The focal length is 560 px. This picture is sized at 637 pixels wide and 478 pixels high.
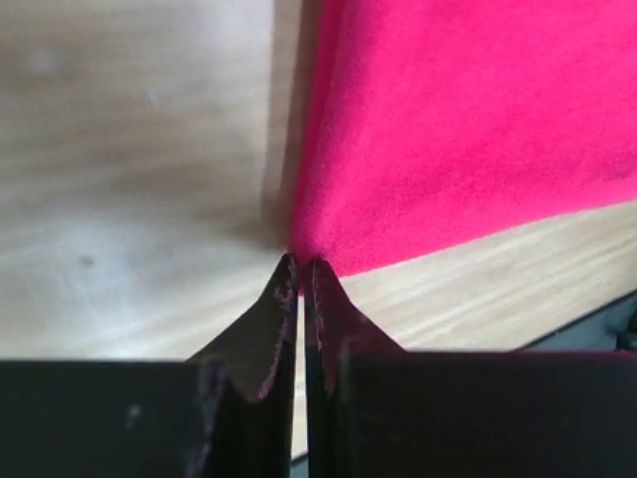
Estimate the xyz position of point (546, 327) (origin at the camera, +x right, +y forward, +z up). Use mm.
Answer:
(130, 322, -50)

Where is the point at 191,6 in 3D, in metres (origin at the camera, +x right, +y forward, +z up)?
(-0.023, 0.097, 0.042)

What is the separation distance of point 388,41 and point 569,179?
0.347 ft

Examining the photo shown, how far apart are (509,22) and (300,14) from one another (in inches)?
2.15

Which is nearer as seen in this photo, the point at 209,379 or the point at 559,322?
the point at 209,379

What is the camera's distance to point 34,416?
0.033 meters

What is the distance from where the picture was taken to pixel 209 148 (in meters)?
0.120

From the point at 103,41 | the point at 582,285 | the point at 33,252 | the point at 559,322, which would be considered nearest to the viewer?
the point at 103,41

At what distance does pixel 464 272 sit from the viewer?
221 mm

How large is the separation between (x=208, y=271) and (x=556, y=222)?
15.7 centimetres

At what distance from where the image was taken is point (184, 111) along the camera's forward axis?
0.363ft

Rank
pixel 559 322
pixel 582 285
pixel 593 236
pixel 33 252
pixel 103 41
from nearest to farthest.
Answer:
1. pixel 103 41
2. pixel 33 252
3. pixel 593 236
4. pixel 582 285
5. pixel 559 322

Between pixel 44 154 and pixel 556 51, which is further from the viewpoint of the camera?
pixel 556 51

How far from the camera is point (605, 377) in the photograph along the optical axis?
0.034 meters

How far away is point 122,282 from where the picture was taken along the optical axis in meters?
0.133

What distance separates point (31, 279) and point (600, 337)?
0.374 meters

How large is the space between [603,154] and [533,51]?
6.8 cm

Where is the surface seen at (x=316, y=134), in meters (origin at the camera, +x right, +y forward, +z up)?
(-0.001, 0.128, 0.024)

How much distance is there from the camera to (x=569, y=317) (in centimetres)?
33.1

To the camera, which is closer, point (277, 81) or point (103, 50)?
point (103, 50)

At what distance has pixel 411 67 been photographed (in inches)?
4.90

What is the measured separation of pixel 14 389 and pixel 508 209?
17.2 cm

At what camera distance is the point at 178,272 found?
0.141 m
